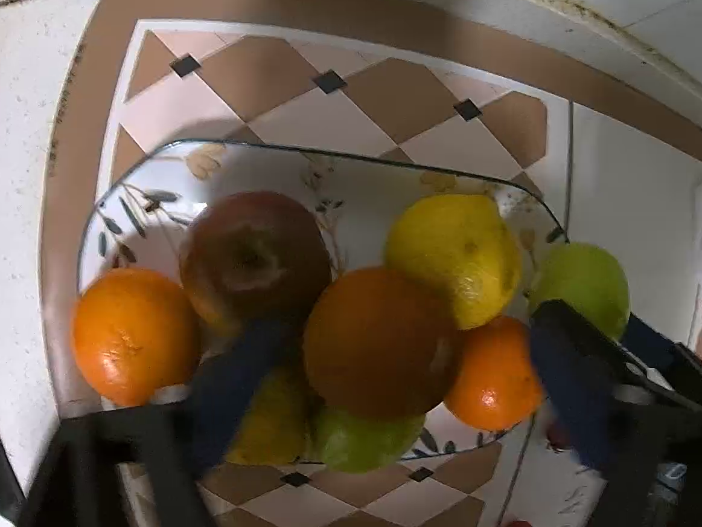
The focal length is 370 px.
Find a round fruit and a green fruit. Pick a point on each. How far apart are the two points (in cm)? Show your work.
Round fruit: at (451, 243), depth ≈ 14.0 cm
Green fruit: at (578, 273), depth ≈ 15.3 cm
Difference across the image ≈ 6.4 cm
Depth difference = 15.3 - 14.0 = 1.3 cm
Total distance = √(difference across the image² + depth difference²) = √(6.4² + 1.3²) = 6.5 cm
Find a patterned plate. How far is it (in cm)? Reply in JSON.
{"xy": [354, 196], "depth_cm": 17.8}
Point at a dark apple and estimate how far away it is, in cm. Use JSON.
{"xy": [253, 257], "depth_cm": 11.8}
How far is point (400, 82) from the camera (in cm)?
19.9
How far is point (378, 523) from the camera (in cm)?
19.6
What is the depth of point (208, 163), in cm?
15.2
